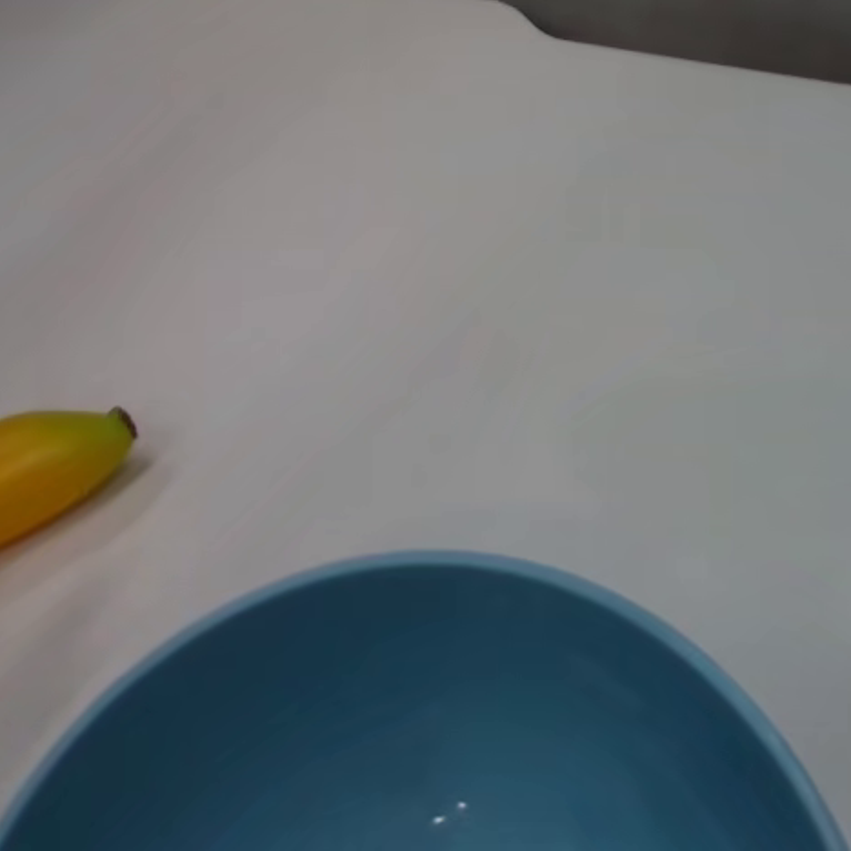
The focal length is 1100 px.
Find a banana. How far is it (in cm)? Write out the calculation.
Location: (40, 460)
Opposite edges: (16, 414), (64, 510)
Apparent span = √((64 − 16)² + (510 − 414)²) = 107 px
Actual span ≈ 3.3 cm
Depth = focal length × actual span / apparent span = 1100 × 3.3 / 107 = 33.9 cm
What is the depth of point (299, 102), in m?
0.49
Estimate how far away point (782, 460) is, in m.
0.33
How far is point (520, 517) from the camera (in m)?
0.33
